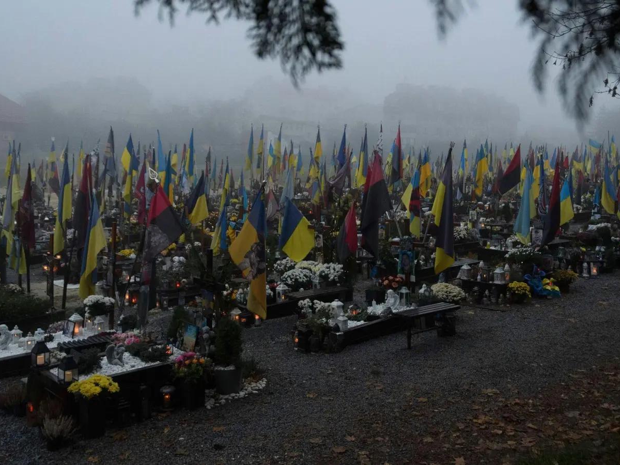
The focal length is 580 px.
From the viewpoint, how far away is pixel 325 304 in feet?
41.9

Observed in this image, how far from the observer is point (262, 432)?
7616mm

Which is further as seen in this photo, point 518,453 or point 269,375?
point 269,375

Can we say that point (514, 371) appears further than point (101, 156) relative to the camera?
No

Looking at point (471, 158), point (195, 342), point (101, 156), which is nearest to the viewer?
point (195, 342)

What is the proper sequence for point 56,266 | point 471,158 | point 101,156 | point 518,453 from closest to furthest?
point 518,453, point 56,266, point 101,156, point 471,158

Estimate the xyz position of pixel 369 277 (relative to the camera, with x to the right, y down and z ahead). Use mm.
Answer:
(2025, 1534, 19602)

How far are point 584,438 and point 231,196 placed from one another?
134 ft

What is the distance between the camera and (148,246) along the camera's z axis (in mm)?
9682

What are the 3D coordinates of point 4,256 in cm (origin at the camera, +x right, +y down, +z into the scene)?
(-940, 74, 1785)

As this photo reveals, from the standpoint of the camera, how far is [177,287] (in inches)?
638

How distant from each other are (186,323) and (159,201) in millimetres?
2150

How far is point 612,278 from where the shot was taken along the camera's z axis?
61.1 feet

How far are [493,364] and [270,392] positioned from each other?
13.1ft

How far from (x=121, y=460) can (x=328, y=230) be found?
11.6 metres

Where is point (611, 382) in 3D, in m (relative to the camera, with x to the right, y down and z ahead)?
(4.67, 2.32, 8.93)

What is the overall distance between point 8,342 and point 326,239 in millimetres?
9327

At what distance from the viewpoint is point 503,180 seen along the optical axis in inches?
799

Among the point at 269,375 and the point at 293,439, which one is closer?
the point at 293,439

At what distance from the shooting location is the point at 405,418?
786 cm

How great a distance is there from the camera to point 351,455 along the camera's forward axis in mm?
6776

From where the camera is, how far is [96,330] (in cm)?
1135

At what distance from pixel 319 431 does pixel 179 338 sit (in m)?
3.51
